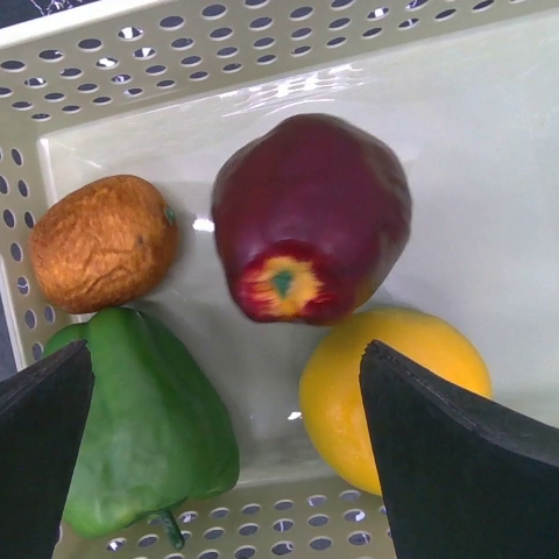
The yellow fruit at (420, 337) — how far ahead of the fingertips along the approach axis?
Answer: Approximately 1.0 inches.
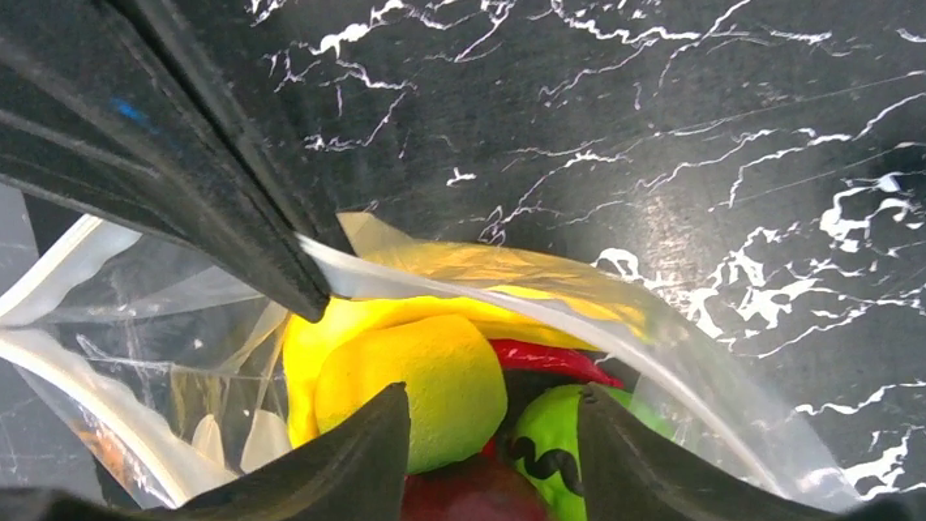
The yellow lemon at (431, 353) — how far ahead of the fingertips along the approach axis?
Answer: Approximately 1.9 inches.
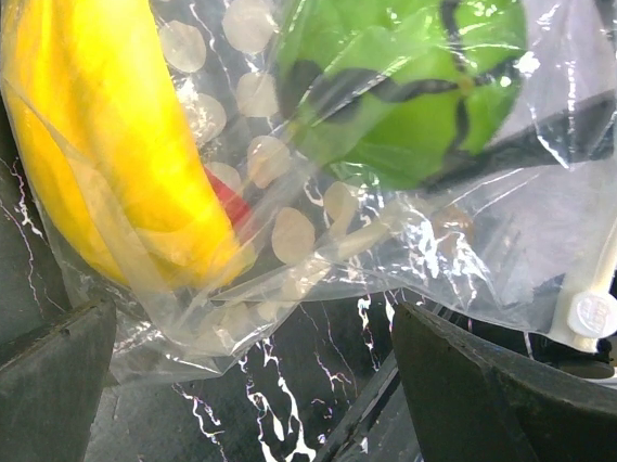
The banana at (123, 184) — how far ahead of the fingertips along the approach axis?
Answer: Approximately 1.7 inches.
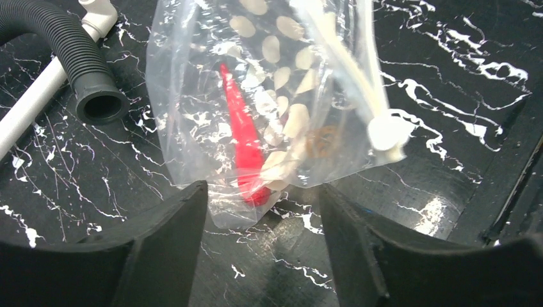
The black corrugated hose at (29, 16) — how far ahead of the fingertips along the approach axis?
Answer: Approximately 11.1 inches.
